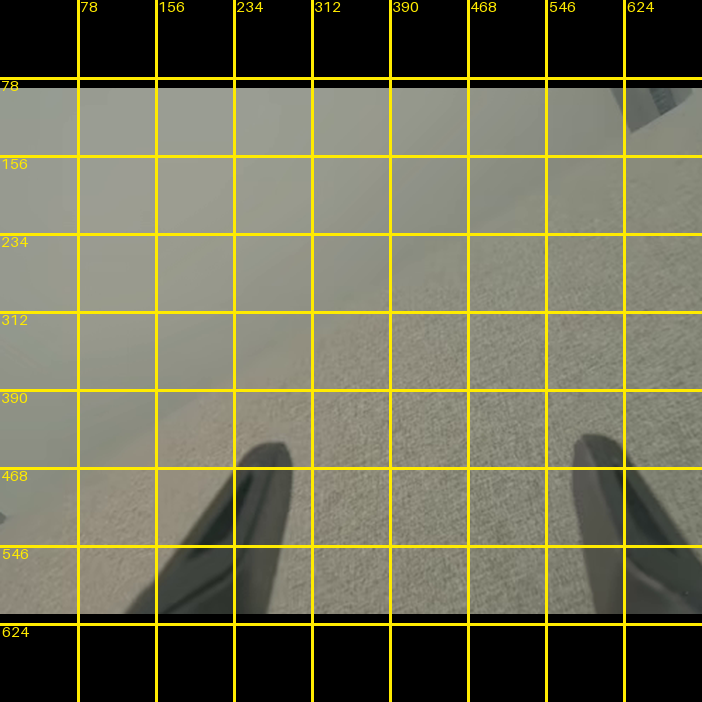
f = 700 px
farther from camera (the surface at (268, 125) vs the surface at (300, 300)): surface at (300, 300)
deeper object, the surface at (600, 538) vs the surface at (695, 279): surface at (695, 279)
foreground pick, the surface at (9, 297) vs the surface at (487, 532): surface at (487, 532)
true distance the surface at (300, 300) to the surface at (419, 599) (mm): 546
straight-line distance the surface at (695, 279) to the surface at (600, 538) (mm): 217
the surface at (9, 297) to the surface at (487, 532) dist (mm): 673
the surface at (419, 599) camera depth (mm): 237
